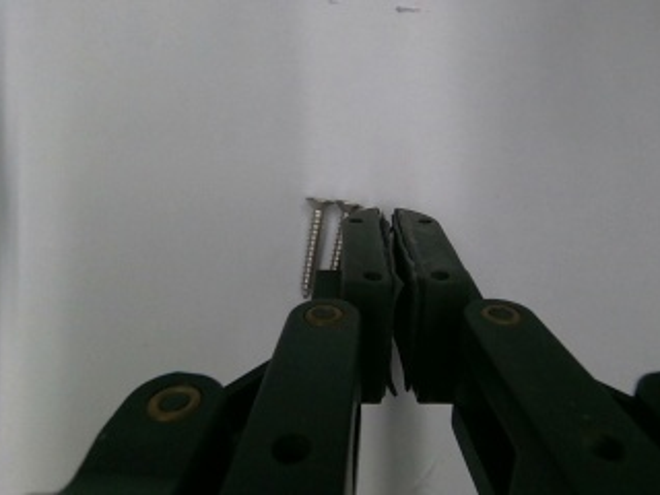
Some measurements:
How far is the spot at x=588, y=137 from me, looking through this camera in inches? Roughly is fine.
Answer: Maybe 4 inches.
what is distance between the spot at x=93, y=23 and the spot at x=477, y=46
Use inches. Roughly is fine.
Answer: About 4 inches, straight-line.
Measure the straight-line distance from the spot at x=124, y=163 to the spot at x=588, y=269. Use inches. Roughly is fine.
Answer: roughly 5 inches
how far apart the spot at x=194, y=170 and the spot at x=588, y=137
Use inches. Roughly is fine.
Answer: I'd say 4 inches.
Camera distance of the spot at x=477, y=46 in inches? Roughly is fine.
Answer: Approximately 5 inches.
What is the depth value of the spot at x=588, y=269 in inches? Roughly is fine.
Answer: 4 inches or so.
